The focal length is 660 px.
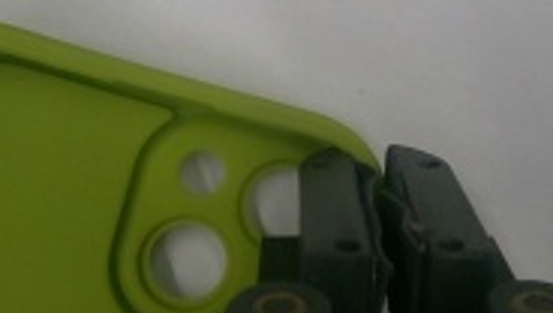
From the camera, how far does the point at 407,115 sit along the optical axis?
0.373 feet

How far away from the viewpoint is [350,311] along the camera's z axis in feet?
0.226

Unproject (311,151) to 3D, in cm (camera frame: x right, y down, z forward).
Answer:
(0.5, -0.1, 9.5)

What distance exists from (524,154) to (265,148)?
0.049 m

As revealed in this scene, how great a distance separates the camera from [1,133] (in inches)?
3.68

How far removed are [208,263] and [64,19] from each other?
0.052m

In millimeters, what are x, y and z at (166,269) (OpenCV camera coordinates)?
(-16, 16, 96)

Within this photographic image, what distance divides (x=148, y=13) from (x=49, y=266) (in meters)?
0.047

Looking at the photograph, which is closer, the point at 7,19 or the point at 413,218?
the point at 413,218

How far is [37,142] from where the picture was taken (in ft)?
0.307

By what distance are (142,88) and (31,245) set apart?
2.8 centimetres

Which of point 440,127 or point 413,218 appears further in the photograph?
point 440,127

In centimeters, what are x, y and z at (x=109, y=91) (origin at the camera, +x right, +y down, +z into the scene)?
(-2.3, -0.9, 9.3)

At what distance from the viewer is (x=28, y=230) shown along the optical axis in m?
0.095

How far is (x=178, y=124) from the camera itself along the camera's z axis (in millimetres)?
94

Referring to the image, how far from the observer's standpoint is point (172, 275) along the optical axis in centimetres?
9.6

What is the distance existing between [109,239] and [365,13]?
57 mm

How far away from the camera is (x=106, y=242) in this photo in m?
0.094

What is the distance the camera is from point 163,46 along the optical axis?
0.381 ft

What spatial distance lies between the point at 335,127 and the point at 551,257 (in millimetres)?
47
